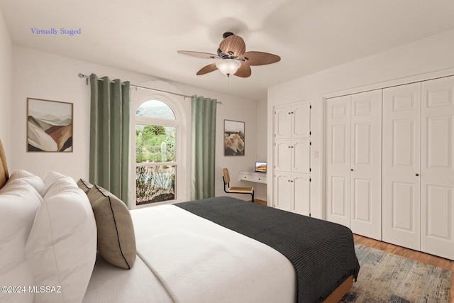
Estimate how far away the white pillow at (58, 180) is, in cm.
139.8
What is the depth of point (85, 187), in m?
1.565
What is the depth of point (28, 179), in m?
1.302
